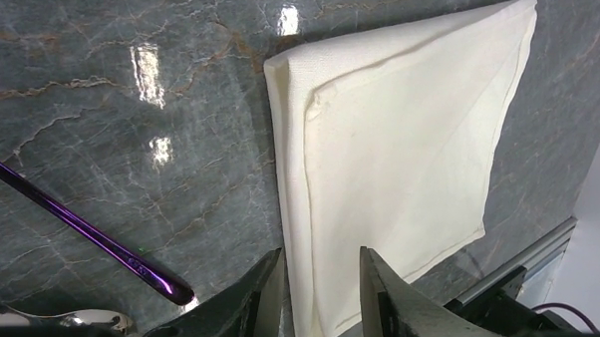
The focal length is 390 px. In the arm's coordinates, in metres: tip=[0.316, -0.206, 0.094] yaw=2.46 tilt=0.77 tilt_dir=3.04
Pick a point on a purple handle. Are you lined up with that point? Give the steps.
Purple handle: pixel (171, 286)
Spot straight below the gripper: (219, 183)
Gap right in the picture ≈ -0.038 m
Gap up in the picture ≈ -0.049 m
Picture right, in the arm's axes = (cos(yaw), sin(yaw)) = (cos(2.46), sin(2.46)) = (-0.777, 0.630)
Picture up, in the arm's axes = (-sin(yaw), cos(yaw)) = (-0.630, -0.777)
Move = gap right × picture right + gap up × picture up = -0.038 × (-0.777, 0.630) + (-0.049) × (-0.630, -0.777) = (0.060, 0.014) m
New position = tip + move = (0.316, -0.206) + (0.060, 0.014) = (0.376, -0.192) m
Length of the move = √(0.060² + 0.014²) = 0.062 m
Lined up (within 0.02 m)? 0.062 ≥ 0.02, so no
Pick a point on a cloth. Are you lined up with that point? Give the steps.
Cloth: pixel (389, 116)
Spot straight below the gripper: (219, 183)
Gap right in the picture ≈ 0.123 m
Gap up in the picture ≈ 0.017 m
Picture right, in the arm's axes = (cos(yaw), sin(yaw)) = (cos(2.46), sin(2.46)) = (-0.777, 0.630)
Picture up, in the arm's axes = (-sin(yaw), cos(yaw)) = (-0.630, -0.777)
Move = gap right × picture right + gap up × picture up = 0.123 × (-0.777, 0.630) + 0.017 × (-0.630, -0.777) = (-0.106, 0.064) m
New position = tip + move = (0.316, -0.206) + (-0.106, 0.064) = (0.210, -0.142) m
Length of the move = √((-0.106)² + 0.064²) = 0.124 m
Lined up (within 0.02 m)? 0.124 ≥ 0.02, so no
